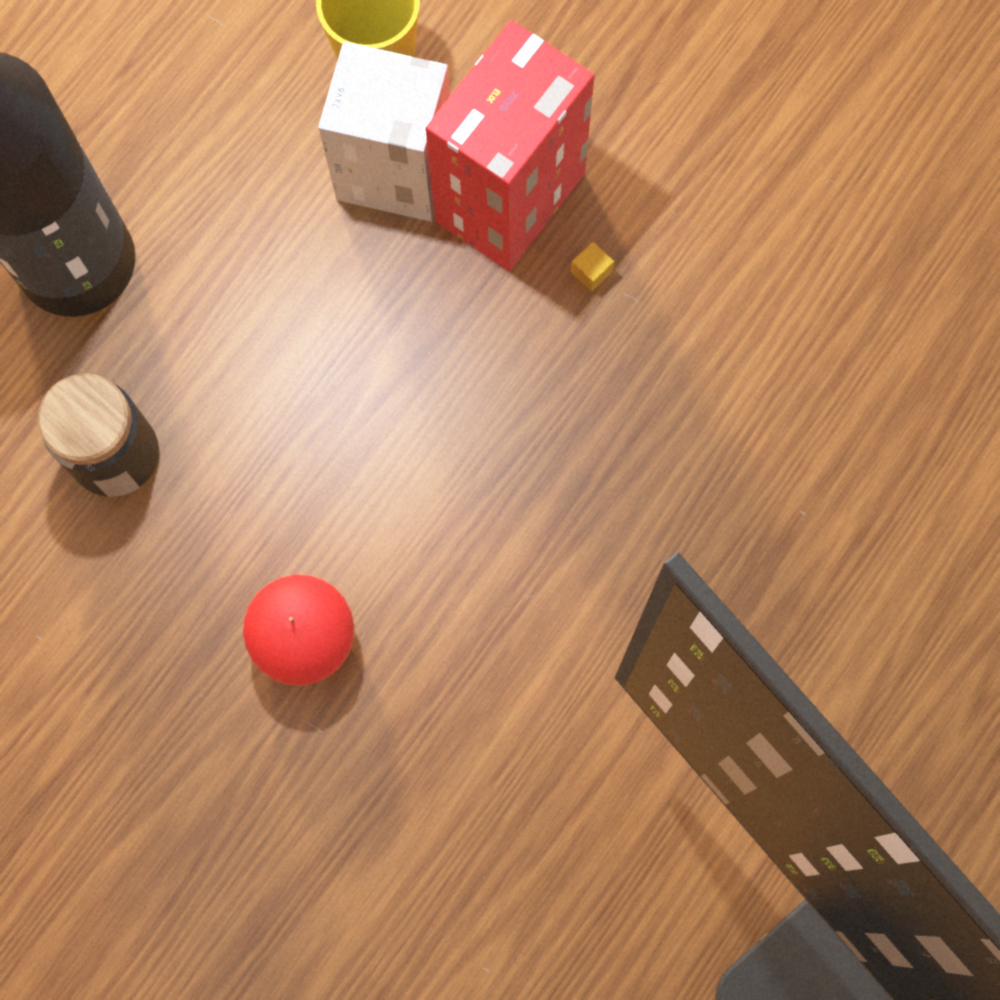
depth of the jar at (98, 435) (centimeters)	113.6
the spot at pixel (967, 915) or the spot at pixel (832, 709) farther away	spot at pixel (832, 709)
range to the box at (510, 144) (centimeters)	111.7
